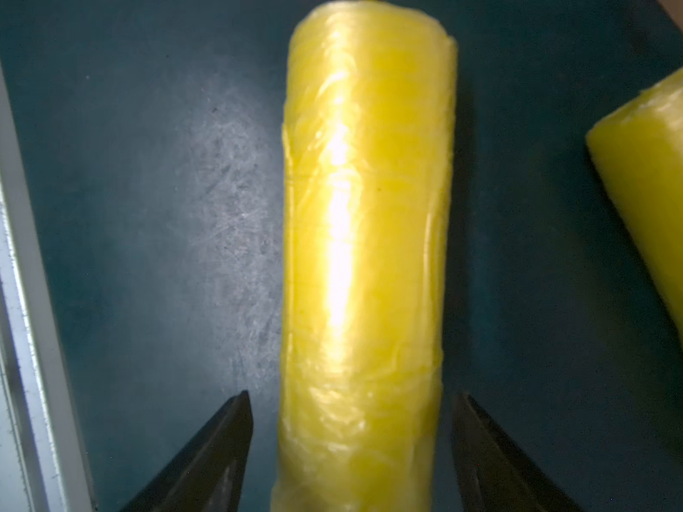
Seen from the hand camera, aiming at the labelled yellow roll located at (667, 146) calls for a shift up.
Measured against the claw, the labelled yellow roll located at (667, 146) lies right.
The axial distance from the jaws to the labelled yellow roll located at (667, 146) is one inch.
